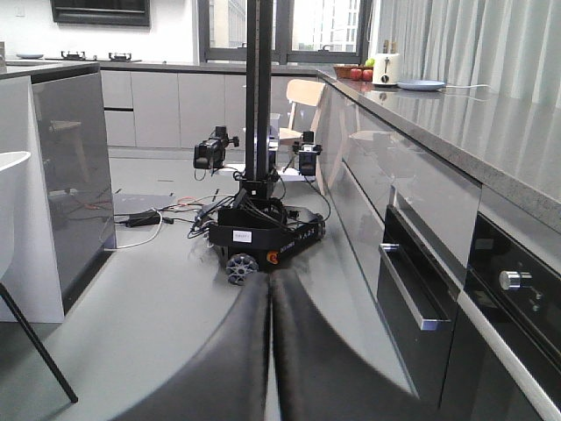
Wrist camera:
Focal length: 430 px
Question: Could you estimate how far pixel (476, 270) is from the camera?
Answer: About 852 mm

Question: Pixel (202, 159) or pixel (368, 388): which one is nearer the camera?
Answer: Pixel (368, 388)

Question: I need to know: is pixel (285, 221) nearer the camera than pixel (420, 339) is? Yes or no?
Answer: No

Question: Roughly how far is pixel (400, 260) from pixel (285, 221) in the actual scene?
Answer: About 880 mm

Question: What's the z-distance of pixel (400, 260) from the camera?
Answer: About 1375 mm

Question: Compute the depth of pixel (524, 384) in camera coordinates.
Answer: About 646 mm

